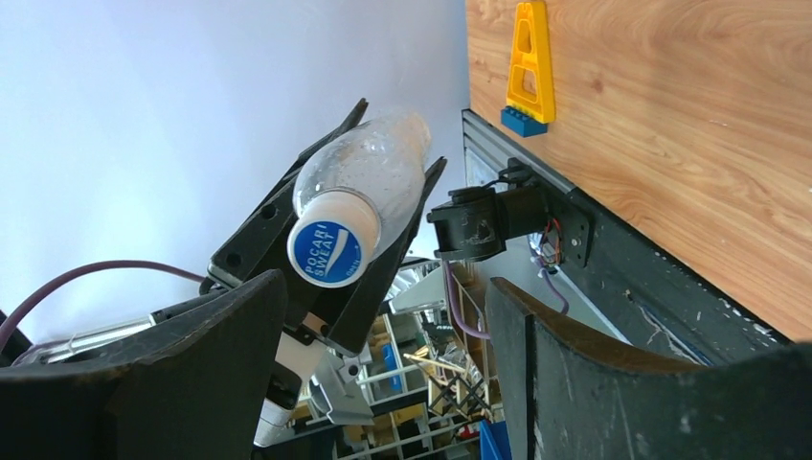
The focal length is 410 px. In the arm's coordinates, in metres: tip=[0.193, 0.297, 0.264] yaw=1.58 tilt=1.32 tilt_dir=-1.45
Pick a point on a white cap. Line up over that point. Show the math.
White cap: pixel (333, 235)
Spot straight below the gripper: (385, 277)
Offset right in the image: about -0.013 m
Offset up in the image: about 0.015 m
Image right, in the arm's axes = (cos(yaw), sin(yaw)) = (cos(1.58), sin(1.58)) = (-0.009, 1.000)
Image up, in the arm's axes = (-sin(yaw), cos(yaw)) = (-1.000, -0.009)
Move = offset right * image right + offset up * image up = -0.013 * (-0.009, 1.000) + 0.015 * (-1.000, -0.009) = (-0.015, -0.013) m
Goal = tip + move = (0.193, 0.297) + (-0.015, -0.013) = (0.178, 0.284) m
Distance to move = sqrt((-0.015)^2 + (-0.013)^2) = 0.01985 m
Lined up to begin with (within 0.02 m)? 0.01985 < 0.02, so yes
